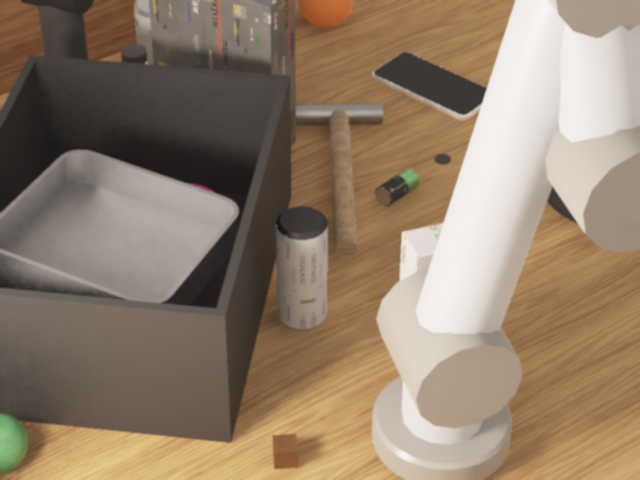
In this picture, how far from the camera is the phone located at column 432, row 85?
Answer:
197 centimeters
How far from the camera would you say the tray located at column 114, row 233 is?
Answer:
159 centimeters
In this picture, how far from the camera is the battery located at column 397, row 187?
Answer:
178 centimeters
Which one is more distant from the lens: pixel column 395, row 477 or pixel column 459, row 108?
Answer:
pixel column 459, row 108
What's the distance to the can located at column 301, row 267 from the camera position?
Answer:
156 centimeters
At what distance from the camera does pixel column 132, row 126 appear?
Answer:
176 centimeters
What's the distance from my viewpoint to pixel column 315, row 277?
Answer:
158 centimeters
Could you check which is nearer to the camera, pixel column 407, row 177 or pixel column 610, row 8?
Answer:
pixel column 610, row 8
